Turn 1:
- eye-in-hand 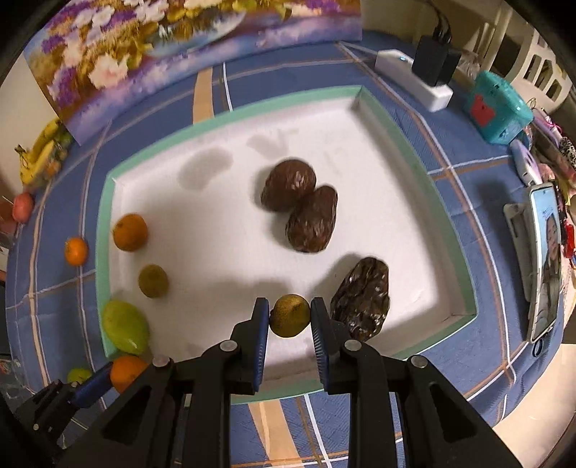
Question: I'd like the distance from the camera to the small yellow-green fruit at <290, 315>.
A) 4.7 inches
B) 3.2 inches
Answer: A)

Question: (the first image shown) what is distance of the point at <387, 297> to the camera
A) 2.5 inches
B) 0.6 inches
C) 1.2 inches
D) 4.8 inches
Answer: D)

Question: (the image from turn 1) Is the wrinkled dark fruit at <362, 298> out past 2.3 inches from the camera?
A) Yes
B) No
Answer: A)

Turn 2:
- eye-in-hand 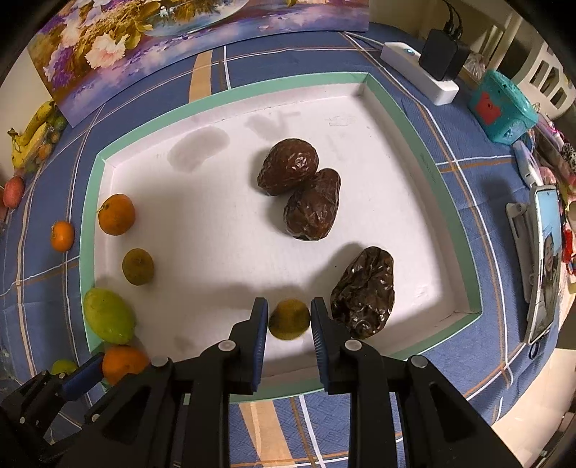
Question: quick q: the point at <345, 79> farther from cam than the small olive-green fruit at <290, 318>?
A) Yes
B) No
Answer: A)

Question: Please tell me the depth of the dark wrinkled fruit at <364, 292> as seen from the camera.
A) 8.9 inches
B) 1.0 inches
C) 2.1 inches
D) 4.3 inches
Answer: D)

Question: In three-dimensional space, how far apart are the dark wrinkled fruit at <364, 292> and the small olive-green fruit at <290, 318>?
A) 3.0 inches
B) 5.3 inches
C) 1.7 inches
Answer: C)

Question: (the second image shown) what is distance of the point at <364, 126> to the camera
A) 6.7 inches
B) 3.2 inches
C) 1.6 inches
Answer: A)

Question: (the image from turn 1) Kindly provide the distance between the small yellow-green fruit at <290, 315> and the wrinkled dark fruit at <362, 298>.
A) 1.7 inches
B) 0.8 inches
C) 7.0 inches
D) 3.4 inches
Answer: A)

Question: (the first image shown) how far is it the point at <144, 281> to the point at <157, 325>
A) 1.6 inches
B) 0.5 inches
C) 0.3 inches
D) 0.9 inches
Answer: A)

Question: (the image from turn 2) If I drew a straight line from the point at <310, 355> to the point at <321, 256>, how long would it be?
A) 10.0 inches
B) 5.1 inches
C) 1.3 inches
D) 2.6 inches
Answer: D)

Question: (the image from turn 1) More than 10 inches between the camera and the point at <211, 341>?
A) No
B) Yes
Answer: A)

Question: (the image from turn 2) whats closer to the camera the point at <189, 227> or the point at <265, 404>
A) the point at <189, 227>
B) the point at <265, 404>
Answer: B)

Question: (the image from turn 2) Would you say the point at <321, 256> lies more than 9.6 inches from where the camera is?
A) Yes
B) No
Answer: B)

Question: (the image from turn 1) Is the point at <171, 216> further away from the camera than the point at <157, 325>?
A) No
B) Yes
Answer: B)

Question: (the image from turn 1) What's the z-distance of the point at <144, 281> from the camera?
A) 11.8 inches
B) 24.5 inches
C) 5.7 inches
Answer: C)

